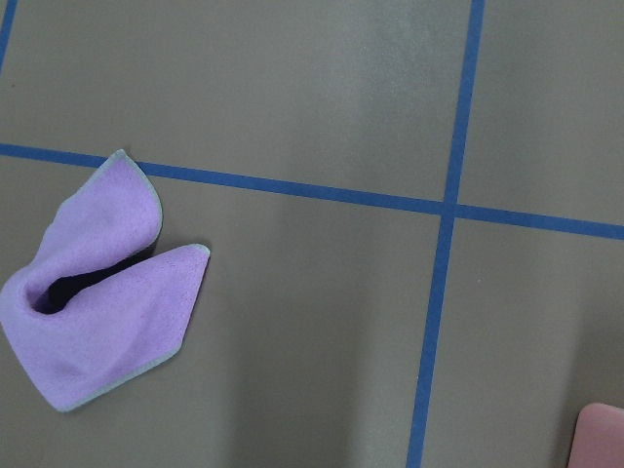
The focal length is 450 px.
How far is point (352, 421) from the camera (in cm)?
32.5
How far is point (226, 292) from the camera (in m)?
0.347
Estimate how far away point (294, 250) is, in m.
0.343
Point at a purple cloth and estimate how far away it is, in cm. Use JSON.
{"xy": [122, 326], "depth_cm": 31.5}
